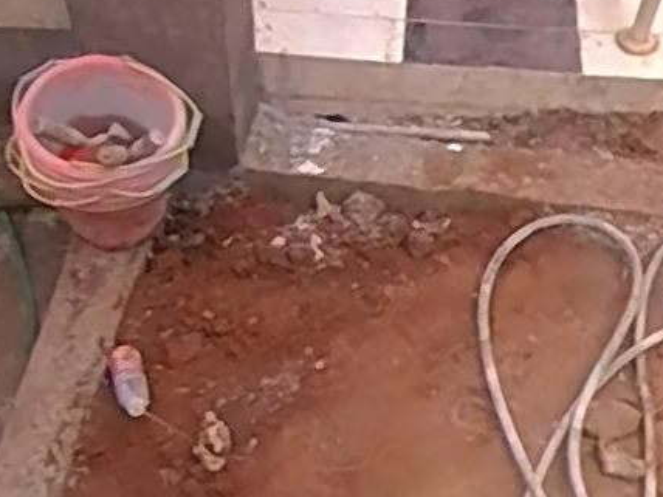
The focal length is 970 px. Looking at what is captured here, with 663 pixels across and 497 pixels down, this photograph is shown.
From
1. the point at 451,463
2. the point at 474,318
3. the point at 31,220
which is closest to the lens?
the point at 451,463

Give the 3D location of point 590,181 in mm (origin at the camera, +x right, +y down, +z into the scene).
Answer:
(574, -147, 2128)

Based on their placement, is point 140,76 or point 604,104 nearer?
point 140,76

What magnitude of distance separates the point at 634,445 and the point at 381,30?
43.80 inches

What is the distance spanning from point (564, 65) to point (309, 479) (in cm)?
115.6

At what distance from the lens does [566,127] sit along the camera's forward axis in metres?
2.239

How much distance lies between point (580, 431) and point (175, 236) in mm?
962

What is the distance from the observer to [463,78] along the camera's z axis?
7.362 feet

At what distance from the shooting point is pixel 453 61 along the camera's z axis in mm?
2246

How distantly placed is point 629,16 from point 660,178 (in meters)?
0.424

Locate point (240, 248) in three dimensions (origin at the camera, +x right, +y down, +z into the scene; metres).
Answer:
(-0.189, 0.000, 2.024)

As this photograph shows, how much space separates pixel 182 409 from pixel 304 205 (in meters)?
0.558

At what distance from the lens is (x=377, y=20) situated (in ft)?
7.477

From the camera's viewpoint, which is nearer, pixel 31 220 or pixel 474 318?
pixel 474 318

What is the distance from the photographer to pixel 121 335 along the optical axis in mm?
1878

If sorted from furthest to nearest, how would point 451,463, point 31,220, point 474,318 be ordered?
point 31,220, point 474,318, point 451,463

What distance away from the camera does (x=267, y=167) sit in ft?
6.979

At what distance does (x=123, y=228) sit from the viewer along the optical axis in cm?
191.4

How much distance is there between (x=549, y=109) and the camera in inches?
88.38

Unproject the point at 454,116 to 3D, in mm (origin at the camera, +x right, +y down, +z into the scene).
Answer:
(287, -307, 2258)

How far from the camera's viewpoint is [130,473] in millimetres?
1698

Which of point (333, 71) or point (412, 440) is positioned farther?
point (333, 71)

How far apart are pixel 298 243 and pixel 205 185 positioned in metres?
0.257
